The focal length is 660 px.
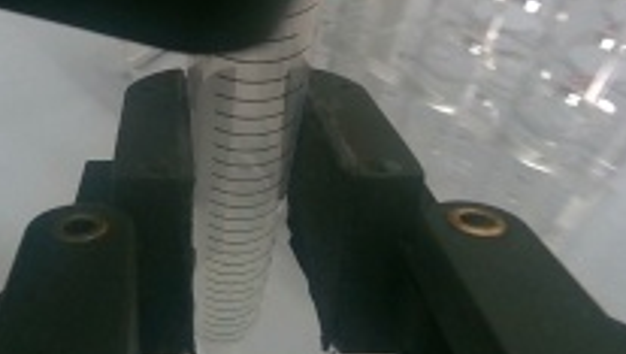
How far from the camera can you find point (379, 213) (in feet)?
0.255

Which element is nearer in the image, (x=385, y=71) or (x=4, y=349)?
(x=4, y=349)

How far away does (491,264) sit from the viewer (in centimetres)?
6.9

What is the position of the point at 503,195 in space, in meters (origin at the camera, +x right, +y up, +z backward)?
(0.043, -0.004, -0.162)

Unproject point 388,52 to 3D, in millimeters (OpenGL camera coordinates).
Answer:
(17, 30, -161)

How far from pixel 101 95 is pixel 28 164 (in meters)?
0.040

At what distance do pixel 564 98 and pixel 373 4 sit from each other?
0.151ft

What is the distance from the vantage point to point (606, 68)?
0.529 feet

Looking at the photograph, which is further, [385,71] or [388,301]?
[385,71]

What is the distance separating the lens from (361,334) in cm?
8.7

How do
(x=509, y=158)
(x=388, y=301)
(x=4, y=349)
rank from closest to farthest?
1. (x=4, y=349)
2. (x=388, y=301)
3. (x=509, y=158)

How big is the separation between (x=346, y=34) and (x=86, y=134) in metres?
0.106

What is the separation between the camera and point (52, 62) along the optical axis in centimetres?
24.0

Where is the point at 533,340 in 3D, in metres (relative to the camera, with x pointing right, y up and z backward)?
(0.018, -0.014, -0.060)

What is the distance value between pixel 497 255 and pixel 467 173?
0.097 meters

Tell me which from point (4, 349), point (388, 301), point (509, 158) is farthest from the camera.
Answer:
point (509, 158)

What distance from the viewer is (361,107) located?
0.089 meters

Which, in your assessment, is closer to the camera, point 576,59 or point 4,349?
point 4,349

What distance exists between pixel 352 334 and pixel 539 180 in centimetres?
7.6

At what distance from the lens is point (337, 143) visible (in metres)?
0.080

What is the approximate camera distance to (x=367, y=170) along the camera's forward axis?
0.250ft

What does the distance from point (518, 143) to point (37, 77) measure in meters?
0.172

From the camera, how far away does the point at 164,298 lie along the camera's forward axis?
0.078 metres
